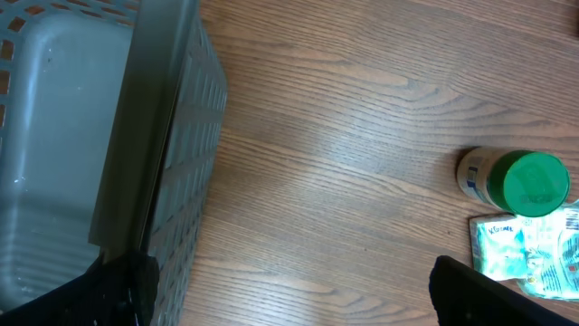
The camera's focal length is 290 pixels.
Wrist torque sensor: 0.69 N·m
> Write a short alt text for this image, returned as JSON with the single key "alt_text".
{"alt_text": "A wooden surface seen from above, with a grey plastic basket on the left and a green-lidded jar and a teal and white packet on the right."}
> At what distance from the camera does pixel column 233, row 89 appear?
36 cm.
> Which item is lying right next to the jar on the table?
a shiny teal and white packet
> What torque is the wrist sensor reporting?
The wrist sensor is reporting a torque of 0.69 N·m.
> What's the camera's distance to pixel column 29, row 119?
35 cm.
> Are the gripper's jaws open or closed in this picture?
The gripper is open.
